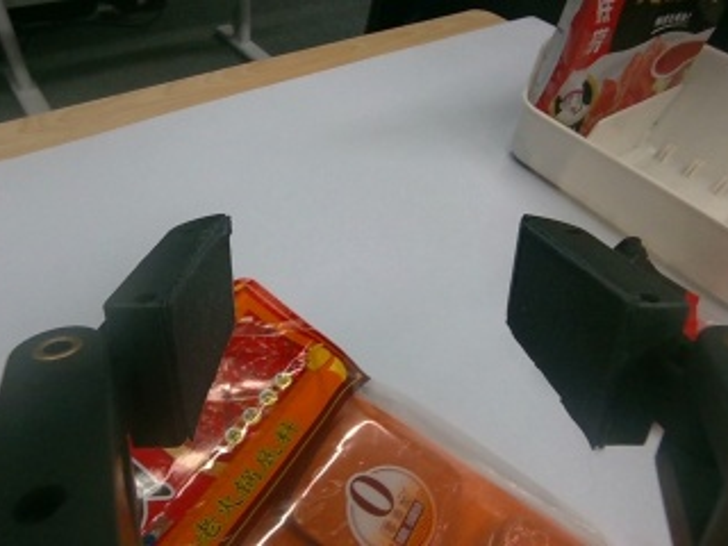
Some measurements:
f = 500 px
Input: Which one is closer to the lens, the orange packet at (317, 453) or the spot at pixel (5, 96), in this image?
Output: orange packet at (317, 453)
Input: How far off is the spot at pixel (433, 98) from whoever took this picture (m)?
Output: 0.466
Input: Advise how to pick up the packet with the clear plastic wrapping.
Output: Grip it gently so the wrapping doesn't tear.
Input: I'm trying to tell which is farther from the camera, the spot at pixel (5, 299) or the spot at pixel (208, 194).
Output: spot at pixel (208, 194)
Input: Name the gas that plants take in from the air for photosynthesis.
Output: carbon dioxide
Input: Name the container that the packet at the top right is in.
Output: a white plastic tray
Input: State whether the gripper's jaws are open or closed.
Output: The gripper is open.
